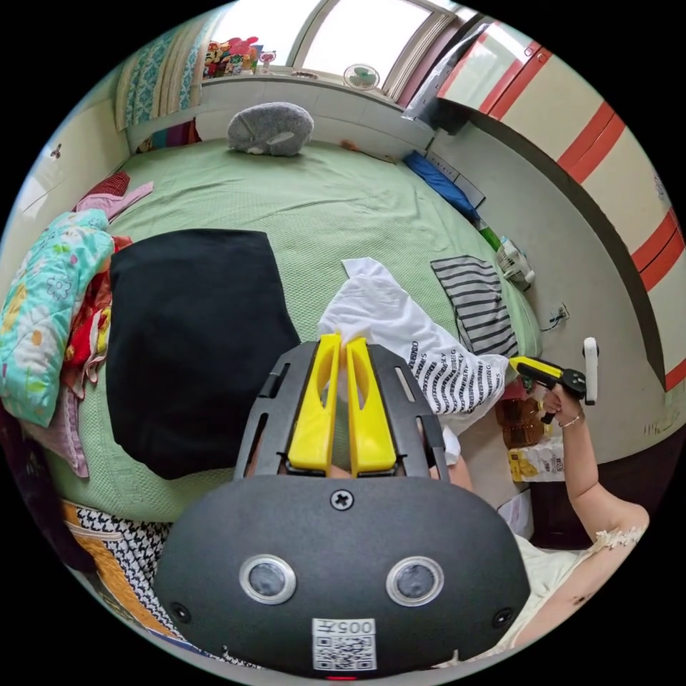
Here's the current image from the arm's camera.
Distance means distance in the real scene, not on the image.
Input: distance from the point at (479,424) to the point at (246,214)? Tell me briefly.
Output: roughly 163.5 cm
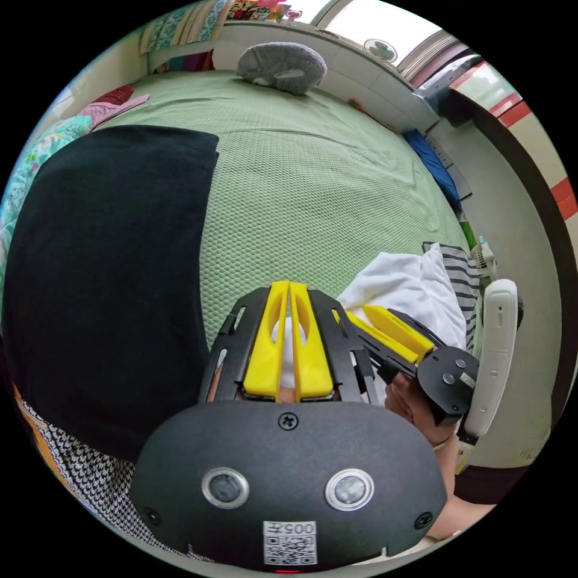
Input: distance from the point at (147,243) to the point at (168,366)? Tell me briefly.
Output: roughly 10.9 cm
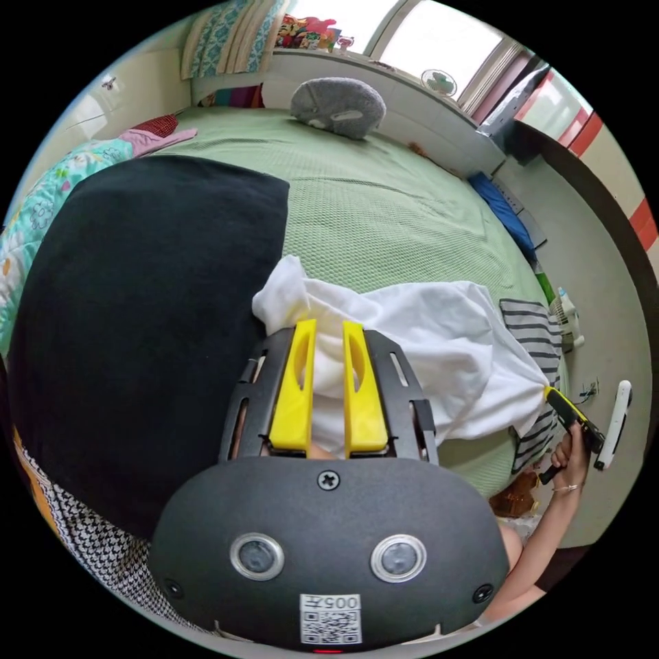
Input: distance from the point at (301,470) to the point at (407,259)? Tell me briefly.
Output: roughly 36.8 cm
